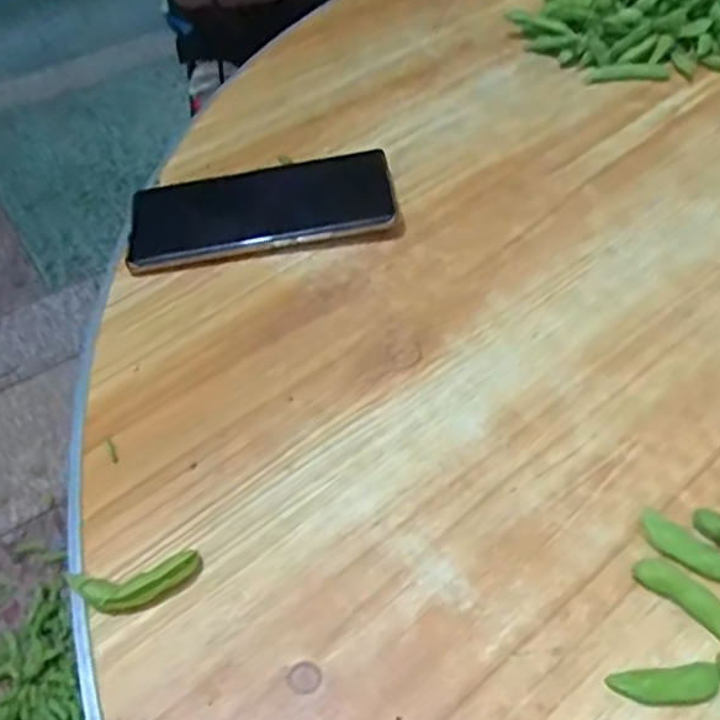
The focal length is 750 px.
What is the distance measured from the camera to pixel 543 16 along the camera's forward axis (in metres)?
0.567

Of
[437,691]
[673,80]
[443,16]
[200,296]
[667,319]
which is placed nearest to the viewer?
[437,691]

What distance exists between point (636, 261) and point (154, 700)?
32.4 cm

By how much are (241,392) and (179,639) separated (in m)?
0.123

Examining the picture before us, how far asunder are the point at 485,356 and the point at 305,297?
0.110 meters

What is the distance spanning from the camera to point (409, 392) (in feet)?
1.241

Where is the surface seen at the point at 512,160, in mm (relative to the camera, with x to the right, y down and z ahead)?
(101, -132, 489)

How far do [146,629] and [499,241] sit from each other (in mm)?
279

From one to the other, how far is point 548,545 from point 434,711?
8.2 cm

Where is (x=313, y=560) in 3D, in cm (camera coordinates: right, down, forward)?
(-2.0, 8.6, 32.6)

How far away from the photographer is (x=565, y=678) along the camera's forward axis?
0.937 ft

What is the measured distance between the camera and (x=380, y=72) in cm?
57.1

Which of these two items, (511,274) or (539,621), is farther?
(511,274)

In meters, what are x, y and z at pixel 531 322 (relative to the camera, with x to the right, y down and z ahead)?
(0.093, -0.020, 0.400)

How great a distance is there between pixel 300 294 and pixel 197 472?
123 millimetres

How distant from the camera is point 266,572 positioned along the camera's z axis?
0.325m

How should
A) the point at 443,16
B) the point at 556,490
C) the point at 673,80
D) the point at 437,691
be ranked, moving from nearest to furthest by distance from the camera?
the point at 437,691
the point at 556,490
the point at 673,80
the point at 443,16

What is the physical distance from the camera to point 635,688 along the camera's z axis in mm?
278

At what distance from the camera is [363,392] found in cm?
38.1

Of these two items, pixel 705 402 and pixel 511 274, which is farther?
pixel 511 274

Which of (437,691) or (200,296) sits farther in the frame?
(200,296)

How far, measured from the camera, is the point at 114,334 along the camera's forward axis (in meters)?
0.420

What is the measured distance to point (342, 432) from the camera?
367 millimetres
